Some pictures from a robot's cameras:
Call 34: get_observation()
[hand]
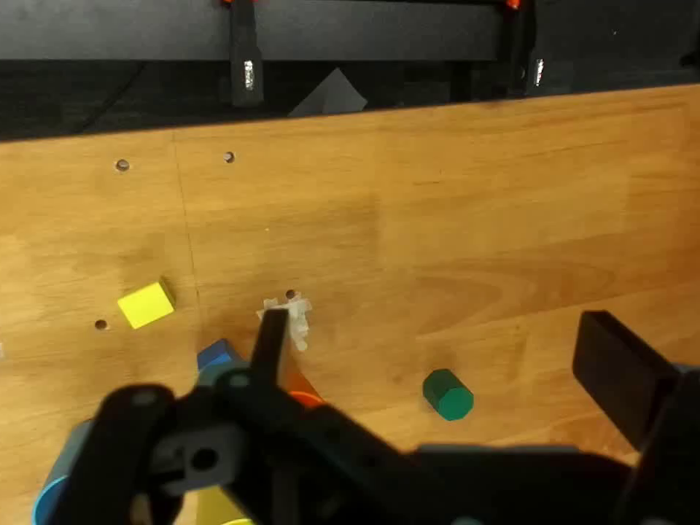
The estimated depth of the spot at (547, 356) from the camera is 596 millimetres.
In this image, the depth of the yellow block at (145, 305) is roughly 410 millimetres.
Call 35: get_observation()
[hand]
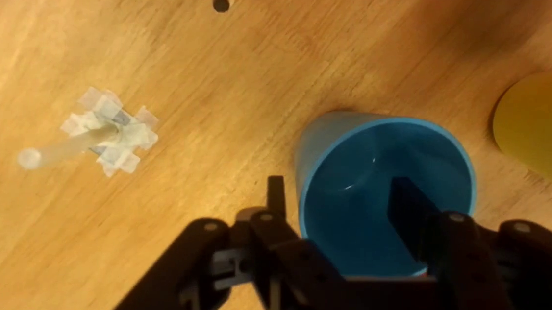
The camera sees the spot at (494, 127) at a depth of 231 millimetres.
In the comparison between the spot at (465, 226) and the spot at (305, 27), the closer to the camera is the spot at (465, 226).
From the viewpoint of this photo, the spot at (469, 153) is 243 millimetres away.
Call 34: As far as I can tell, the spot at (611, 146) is 532 millimetres from the camera.
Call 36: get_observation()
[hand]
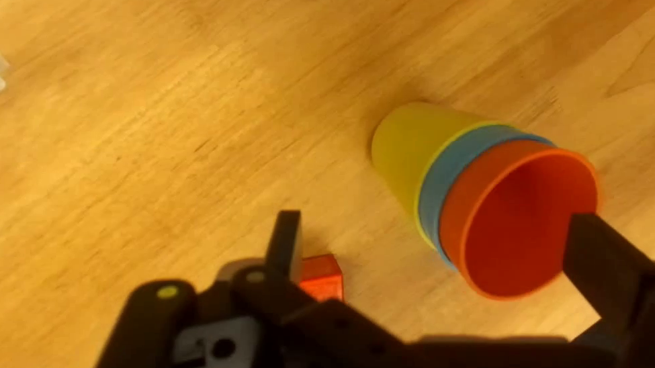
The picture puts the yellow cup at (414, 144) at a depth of 255 millimetres.
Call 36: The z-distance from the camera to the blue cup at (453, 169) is 221 millimetres.
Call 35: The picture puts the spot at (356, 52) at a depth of 217 millimetres.
